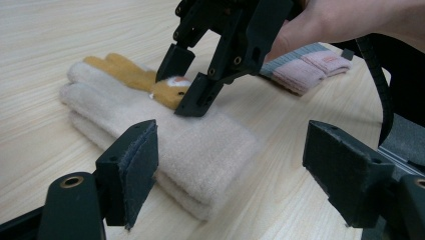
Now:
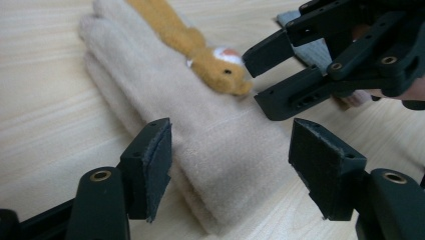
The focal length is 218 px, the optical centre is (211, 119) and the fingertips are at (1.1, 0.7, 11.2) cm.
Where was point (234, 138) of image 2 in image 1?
[198, 138]
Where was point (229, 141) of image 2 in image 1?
[195, 141]
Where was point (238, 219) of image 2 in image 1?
[216, 196]
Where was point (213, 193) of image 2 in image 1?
[191, 181]
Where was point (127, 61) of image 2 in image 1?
[103, 106]
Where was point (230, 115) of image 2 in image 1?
[193, 123]
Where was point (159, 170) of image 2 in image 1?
[141, 175]
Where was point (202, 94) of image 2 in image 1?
[166, 114]
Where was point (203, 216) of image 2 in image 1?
[192, 205]
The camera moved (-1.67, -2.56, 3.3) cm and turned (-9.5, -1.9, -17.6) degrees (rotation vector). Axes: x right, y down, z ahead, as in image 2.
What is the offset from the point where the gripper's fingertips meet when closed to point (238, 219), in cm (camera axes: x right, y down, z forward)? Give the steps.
In image 1: (216, 196)
Lens distortion: small
Corrected for the turn = (216, 196) rotated by (9.5, 1.9, 17.6) degrees = (206, 157)
Parallax in y = 157 - 219 = -62 px
Pixels from centre = 157 - 119 = 38 px
Depth = (focal length · move down - pixels from centre · move ahead) / parallax = (218 · (-2.56) - 38 · 3.3) / (-62) = (-558.08 - 125.4) / (-62) = -683.48 / (-62) = 11.0 cm
Right of the camera = (x - centre x) · depth / focal length = (238 - 211) · 11.0 / 218 = 1.4 cm
Down from the camera = (y - centre y) · depth / focal length = (219 - 119) · 11.0 / 218 = 5.0 cm
Offset = (right, down, depth) - fingertips = (1.4, 5.0, 11.0) - (1.1, 0.7, 11.2) = (0.3, 4.3, -0.2) cm
Between the fingers? no
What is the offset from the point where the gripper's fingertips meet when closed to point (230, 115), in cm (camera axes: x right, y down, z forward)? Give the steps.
In image 1: (193, 123)
Lens distortion: small
Corrected for the turn = (193, 123) rotated by (9.5, 1.9, 17.6) degrees = (205, 83)
Parallax in y = 83 - 115 = -32 px
Pixels from centre = 83 - 119 = -36 px
Depth = (focal length · move down - pixels from centre · move ahead) / parallax = (218 · (-2.56) - (-36) · 3.3) / (-32) = (-558.08 - (-118.8)) / (-32) = -439.28 / (-32) = 13.7 cm
Right of the camera = (x - centre x) · depth / focal length = (230 - 211) · 13.7 / 218 = 1.2 cm
Down from the camera = (y - centre y) · depth / focal length = (115 - 119) · 13.7 / 218 = -0.3 cm
Offset = (right, down, depth) - fingertips = (1.2, -0.3, 13.7) - (1.1, 0.7, 11.2) = (0.1, -1.0, 2.5) cm
Between the fingers? no
